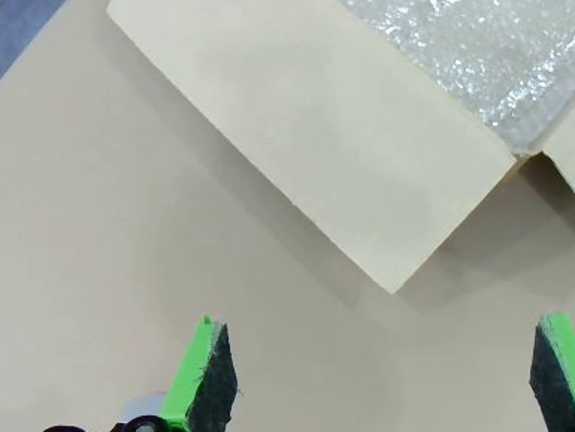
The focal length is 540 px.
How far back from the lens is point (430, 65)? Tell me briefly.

Relative to the camera, point (430, 65) sits at a depth of 394 millimeters.

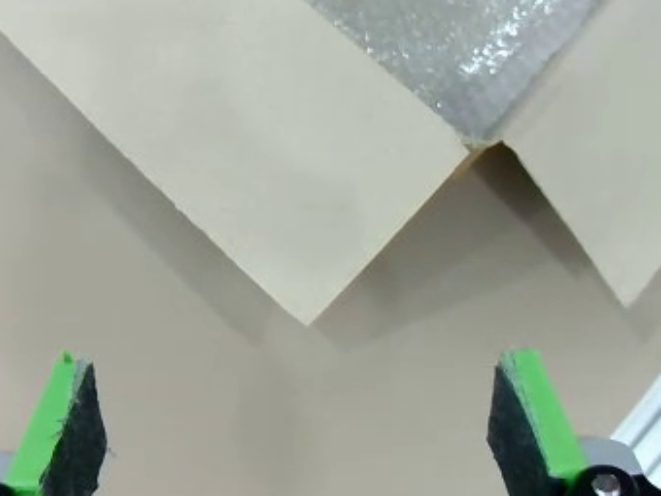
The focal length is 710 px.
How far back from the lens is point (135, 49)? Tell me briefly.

Relative to the camera, point (135, 49) sits at a depth of 342 millimeters.

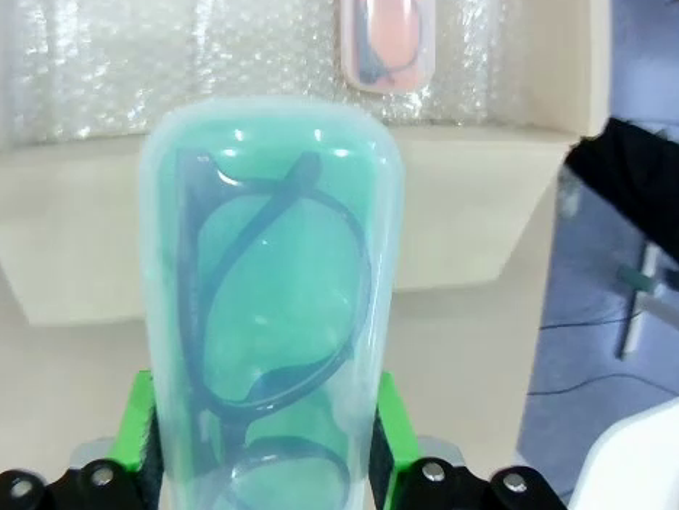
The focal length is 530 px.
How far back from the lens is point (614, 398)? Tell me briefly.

Relative to the camera, point (614, 398) sits at a depth of 1898 millimeters.

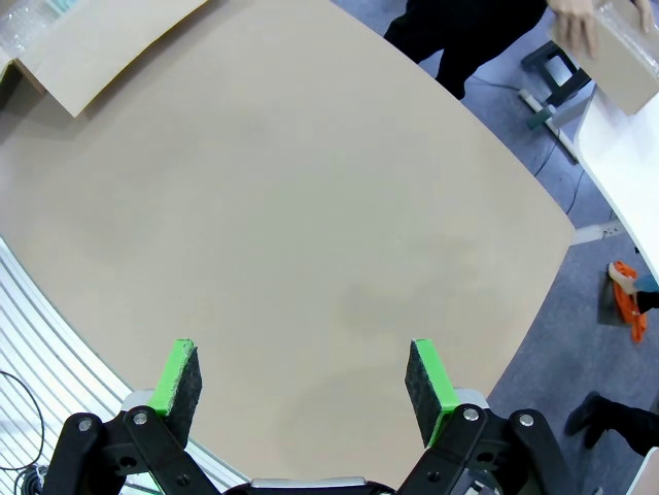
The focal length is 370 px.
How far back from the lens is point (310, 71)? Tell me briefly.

Relative to the camera, point (310, 71) sits at a depth of 474 millimeters.

